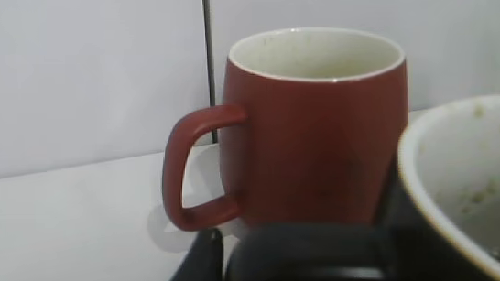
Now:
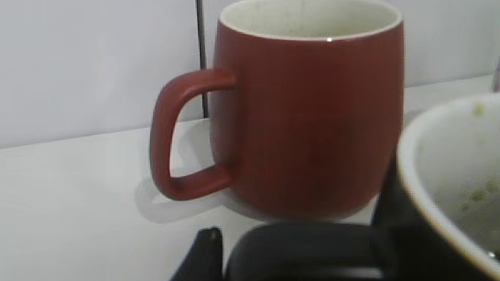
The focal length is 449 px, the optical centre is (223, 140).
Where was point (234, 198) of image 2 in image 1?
[244, 227]
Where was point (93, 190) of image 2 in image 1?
[107, 218]
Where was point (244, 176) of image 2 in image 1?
[252, 206]
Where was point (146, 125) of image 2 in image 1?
[158, 152]
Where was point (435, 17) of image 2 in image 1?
[437, 46]
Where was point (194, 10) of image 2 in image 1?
[204, 42]
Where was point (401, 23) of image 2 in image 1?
[404, 61]
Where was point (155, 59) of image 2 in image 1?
[166, 89]
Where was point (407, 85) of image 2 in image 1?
[411, 111]
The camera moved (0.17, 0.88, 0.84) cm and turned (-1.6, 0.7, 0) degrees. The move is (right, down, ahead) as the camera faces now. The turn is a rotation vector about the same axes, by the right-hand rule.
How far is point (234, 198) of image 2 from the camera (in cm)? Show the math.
In image 1: (244, 227)
Lens distortion: small
With the camera's turn undone = (244, 227) rotated by (1.6, -0.7, 0) degrees = (238, 214)
Disparity in y = 214 - 198 = 16 px
Pixels from centre = 214 - 140 = 74 px
Depth = (focal length * move down - pixels from centre * move ahead) / disparity = (449 * 0.88 - 74 * 0.84) / 16 = (395.12 - 62.16) / 16 = 332.96 / 16 = 20.8 cm
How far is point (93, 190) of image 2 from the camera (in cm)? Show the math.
In image 1: (107, 218)
Lens distortion: small
With the camera's turn undone = (107, 218) rotated by (1.6, -0.7, 0) degrees = (102, 205)
Disparity in y = 205 - 190 = 15 px
Pixels from centre = 205 - 140 = 65 px
Depth = (focal length * move down - pixels from centre * move ahead) / disparity = (449 * 0.88 - 65 * 0.84) / 15 = (395.12 - 54.6) / 15 = 340.52 / 15 = 22.7 cm
